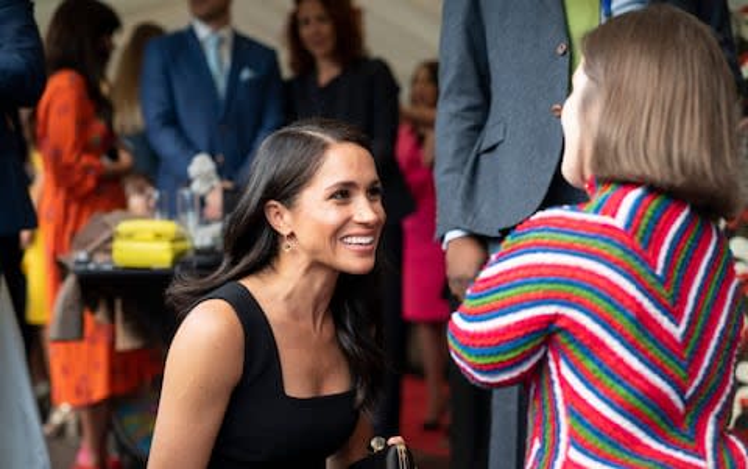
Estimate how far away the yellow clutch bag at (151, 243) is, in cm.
354.1
